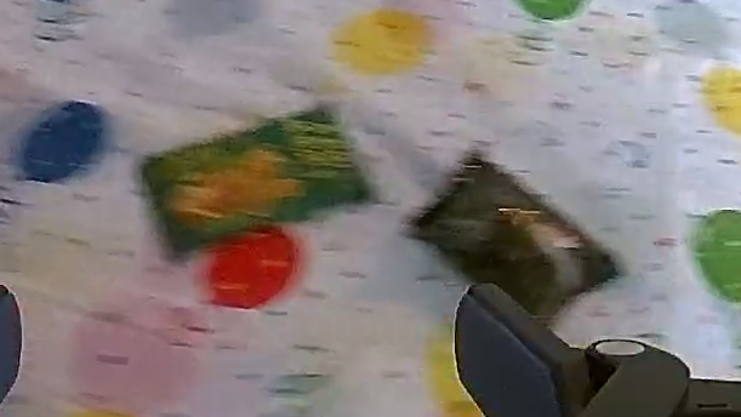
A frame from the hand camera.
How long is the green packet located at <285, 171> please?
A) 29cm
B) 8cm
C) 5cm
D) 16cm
B

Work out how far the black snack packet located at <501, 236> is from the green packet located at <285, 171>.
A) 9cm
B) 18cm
A

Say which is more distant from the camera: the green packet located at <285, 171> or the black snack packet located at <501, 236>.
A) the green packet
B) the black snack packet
A

